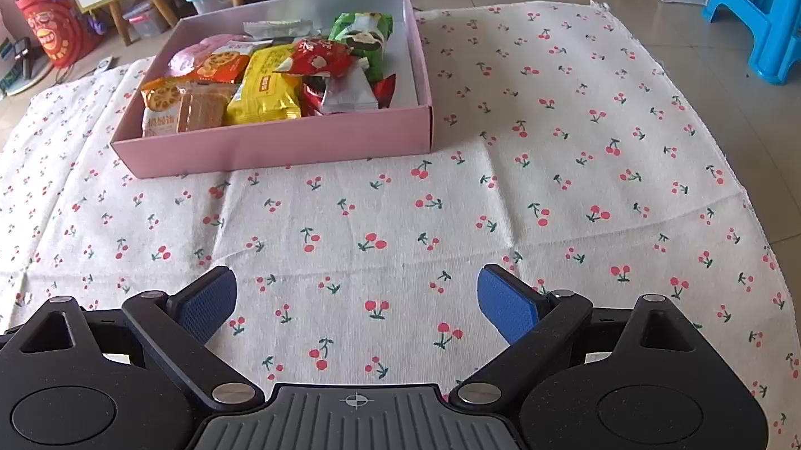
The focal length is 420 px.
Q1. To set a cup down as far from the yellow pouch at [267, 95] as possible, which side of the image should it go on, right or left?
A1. Right.

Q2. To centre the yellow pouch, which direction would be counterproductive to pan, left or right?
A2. Right.

